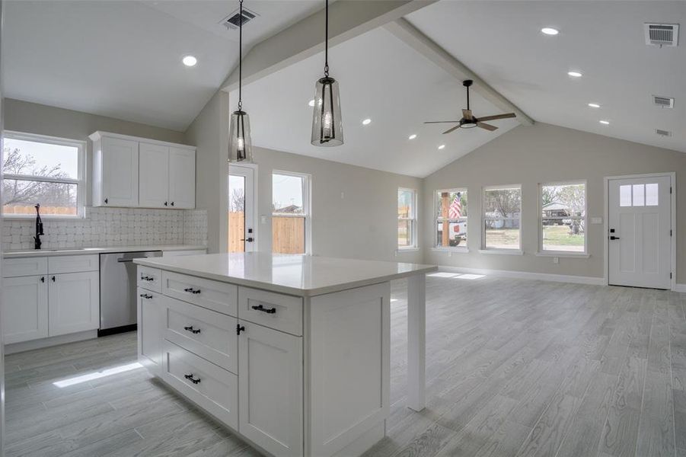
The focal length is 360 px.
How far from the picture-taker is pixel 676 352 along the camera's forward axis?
3266mm

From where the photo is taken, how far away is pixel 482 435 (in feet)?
6.57

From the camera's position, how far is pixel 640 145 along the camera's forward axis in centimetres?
650

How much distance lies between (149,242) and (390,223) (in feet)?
17.0

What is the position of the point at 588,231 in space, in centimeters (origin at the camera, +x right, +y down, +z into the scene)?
(477, 7, 708)

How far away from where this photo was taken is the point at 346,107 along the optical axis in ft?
17.1

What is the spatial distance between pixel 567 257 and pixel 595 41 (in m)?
5.18

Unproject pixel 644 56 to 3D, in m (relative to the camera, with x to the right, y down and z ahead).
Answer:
(2.59, -1.47, 3.12)

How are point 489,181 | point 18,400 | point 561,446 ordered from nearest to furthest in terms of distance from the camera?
point 561,446 < point 18,400 < point 489,181

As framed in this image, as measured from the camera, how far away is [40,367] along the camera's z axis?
2.99 m

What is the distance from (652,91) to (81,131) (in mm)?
6212

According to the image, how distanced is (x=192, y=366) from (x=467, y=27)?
3.92 meters

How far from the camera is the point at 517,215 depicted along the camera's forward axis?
8023 mm

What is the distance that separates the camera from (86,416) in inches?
87.9

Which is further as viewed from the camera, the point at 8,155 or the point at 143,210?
the point at 143,210

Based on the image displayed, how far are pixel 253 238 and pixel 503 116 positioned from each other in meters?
4.09

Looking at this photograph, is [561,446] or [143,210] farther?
[143,210]

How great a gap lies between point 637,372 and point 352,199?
5.33 m

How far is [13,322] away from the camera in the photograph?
3.26 metres

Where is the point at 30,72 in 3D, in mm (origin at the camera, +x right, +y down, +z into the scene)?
(-2951, -1468, 3430)

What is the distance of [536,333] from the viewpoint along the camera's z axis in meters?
3.81

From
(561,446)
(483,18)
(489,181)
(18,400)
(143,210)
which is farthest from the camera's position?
(489,181)

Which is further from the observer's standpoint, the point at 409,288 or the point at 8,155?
the point at 8,155
